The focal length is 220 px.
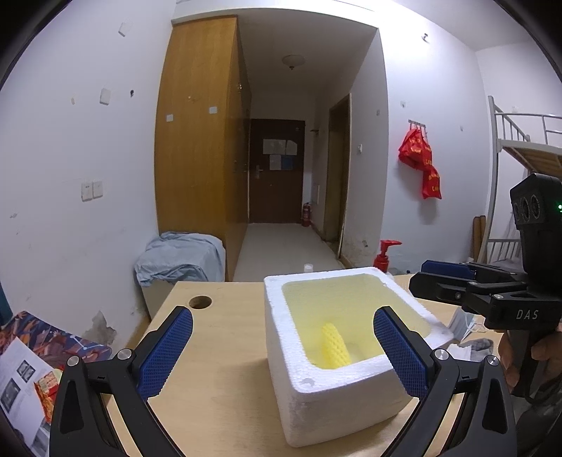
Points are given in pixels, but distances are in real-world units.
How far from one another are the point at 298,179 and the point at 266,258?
6.780ft

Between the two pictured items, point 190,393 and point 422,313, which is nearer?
point 422,313

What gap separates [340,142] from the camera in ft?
8.69

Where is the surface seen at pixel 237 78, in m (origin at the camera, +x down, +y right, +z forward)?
(-1.648, -0.448, 1.649)

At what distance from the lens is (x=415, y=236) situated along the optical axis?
1.71 metres

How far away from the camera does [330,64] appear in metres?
2.01

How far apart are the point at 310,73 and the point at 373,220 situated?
2386 mm

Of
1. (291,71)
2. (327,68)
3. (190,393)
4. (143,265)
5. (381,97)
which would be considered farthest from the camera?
(291,71)

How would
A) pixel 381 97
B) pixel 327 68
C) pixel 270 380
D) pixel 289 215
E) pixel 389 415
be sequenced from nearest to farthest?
pixel 389 415
pixel 270 380
pixel 381 97
pixel 327 68
pixel 289 215

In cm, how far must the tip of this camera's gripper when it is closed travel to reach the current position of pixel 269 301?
10.9

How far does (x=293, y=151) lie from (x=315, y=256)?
7.280 ft

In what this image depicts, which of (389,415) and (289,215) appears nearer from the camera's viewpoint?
(389,415)

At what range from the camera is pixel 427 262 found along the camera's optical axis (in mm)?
188

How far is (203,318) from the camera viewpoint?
0.43m

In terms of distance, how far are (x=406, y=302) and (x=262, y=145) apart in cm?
407.9

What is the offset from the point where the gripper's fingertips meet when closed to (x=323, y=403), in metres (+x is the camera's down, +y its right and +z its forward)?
(0.090, 0.032, 0.004)

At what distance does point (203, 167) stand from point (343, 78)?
2136mm

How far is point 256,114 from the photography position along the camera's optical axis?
355.5cm

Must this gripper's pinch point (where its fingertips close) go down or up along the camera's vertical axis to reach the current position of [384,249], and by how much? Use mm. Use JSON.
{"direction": "up", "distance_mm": 28}

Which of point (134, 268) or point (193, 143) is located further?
point (193, 143)

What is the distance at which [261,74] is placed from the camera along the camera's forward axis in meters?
2.51

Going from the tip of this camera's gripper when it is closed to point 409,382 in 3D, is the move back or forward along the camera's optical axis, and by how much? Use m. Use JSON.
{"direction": "back", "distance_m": 0.067}

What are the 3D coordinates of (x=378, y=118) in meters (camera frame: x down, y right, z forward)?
(-1.098, 0.836, 1.526)

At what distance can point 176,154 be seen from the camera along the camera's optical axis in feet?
4.68

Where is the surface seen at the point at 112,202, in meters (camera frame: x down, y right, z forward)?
(-0.245, -0.980, 0.945)

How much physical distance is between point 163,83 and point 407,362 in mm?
2040

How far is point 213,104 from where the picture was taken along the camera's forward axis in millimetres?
1328
